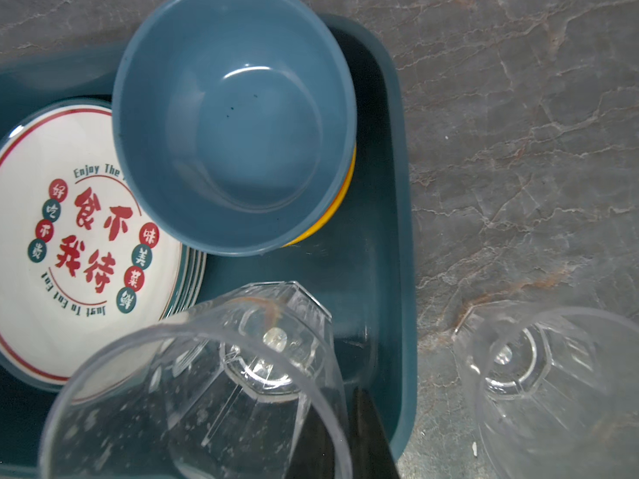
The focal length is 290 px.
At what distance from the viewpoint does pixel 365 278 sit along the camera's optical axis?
0.217 metres

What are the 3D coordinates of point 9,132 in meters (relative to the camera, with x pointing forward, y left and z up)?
(0.246, 0.242, 0.079)

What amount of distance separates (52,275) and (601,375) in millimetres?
417

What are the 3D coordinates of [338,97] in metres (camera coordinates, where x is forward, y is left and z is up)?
(0.134, -0.009, 0.061)

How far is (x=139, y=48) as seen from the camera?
143mm

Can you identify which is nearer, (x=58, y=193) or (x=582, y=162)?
(x=582, y=162)

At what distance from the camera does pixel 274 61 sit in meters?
0.156

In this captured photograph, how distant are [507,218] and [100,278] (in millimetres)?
312

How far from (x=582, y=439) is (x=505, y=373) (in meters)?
0.062

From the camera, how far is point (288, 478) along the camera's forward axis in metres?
0.061

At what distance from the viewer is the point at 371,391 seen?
0.202m

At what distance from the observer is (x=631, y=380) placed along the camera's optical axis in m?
0.181

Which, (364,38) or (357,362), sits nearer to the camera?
(364,38)

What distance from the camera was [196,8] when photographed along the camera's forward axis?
0.140 meters

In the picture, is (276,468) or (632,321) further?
(632,321)

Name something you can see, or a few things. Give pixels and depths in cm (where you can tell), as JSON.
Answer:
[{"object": "held tumbler", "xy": [203, 386]}, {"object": "blue bowl", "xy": [230, 138], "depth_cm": 17.6}]

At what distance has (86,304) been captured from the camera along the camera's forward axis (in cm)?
24.1

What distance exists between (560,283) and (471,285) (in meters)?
0.059
